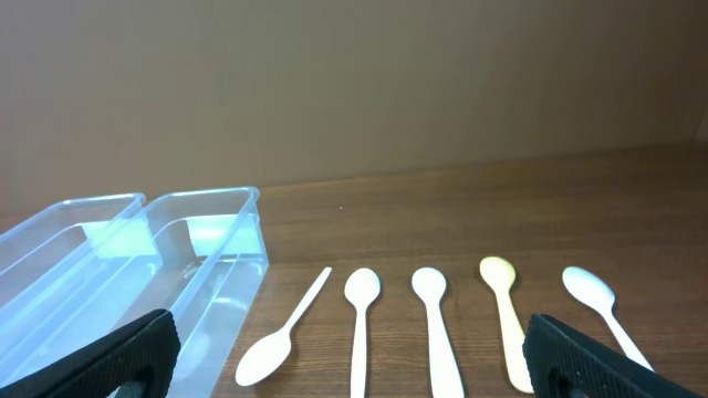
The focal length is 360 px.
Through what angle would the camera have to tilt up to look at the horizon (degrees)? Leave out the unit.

28

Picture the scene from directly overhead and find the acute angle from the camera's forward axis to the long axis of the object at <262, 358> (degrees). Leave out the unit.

45

